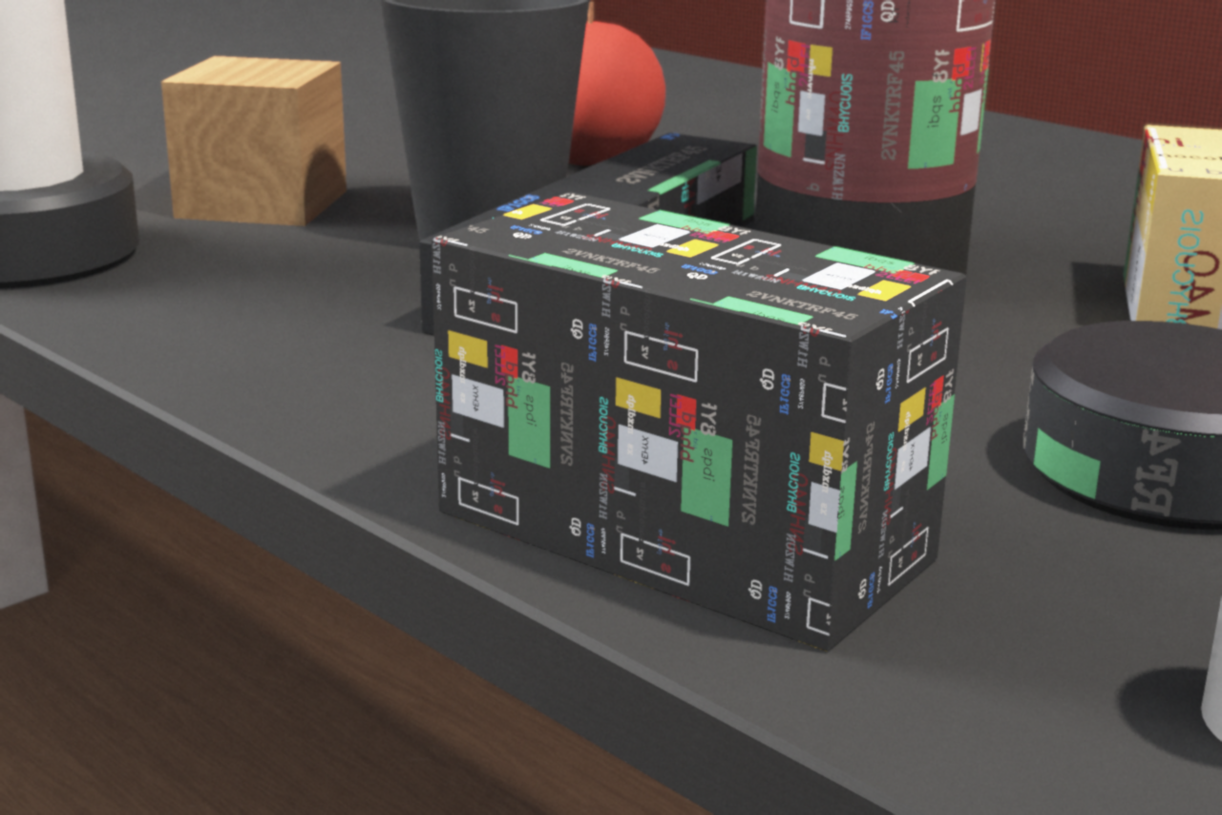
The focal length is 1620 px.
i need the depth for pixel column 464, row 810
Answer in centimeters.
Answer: roughly 178.0 cm
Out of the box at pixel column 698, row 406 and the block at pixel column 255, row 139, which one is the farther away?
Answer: the block
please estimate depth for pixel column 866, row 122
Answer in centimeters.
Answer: roughly 60.8 cm
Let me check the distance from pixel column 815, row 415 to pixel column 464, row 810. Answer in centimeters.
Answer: roughly 149.2 cm
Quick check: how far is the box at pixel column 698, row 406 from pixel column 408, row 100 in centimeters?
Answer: roughly 31.8 cm
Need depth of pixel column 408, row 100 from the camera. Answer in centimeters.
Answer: roughly 66.3 cm
